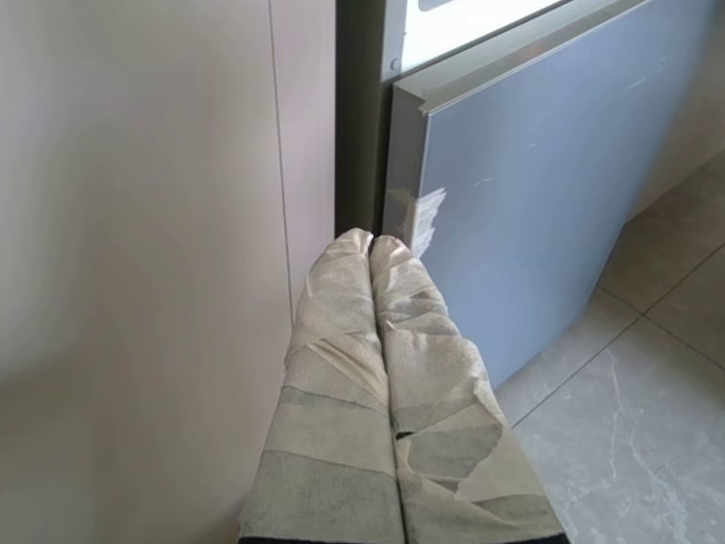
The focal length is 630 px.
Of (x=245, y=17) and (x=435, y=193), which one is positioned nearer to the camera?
(x=245, y=17)

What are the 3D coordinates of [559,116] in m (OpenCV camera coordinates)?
(0.222, -0.178, 0.742)

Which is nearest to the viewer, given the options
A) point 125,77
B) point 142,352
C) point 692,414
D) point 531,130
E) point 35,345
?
point 125,77

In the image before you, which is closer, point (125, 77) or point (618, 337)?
point (125, 77)

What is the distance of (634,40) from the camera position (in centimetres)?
76.4

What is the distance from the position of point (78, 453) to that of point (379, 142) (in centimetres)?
44.5

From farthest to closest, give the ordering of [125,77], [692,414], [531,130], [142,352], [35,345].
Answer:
1. [692,414]
2. [531,130]
3. [142,352]
4. [35,345]
5. [125,77]

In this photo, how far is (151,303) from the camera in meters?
0.57

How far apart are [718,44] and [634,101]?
488 mm

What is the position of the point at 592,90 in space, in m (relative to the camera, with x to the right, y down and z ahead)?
(0.266, -0.214, 0.765)

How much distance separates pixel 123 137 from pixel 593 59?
52.2 cm

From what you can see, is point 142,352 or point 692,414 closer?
point 142,352

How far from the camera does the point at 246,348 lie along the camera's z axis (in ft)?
2.40

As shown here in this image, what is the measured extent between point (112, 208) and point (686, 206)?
1603 mm

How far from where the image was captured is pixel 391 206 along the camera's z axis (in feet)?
2.23

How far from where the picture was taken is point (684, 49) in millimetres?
890

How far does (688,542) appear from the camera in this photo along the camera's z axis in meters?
1.11

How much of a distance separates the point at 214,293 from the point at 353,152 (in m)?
0.21

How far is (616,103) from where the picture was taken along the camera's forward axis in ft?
2.74

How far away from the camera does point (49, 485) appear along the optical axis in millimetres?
622

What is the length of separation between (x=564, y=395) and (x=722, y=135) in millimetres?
832

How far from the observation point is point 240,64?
0.49 meters

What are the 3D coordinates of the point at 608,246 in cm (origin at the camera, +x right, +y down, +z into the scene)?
(45.3, -4.7, 121.0)
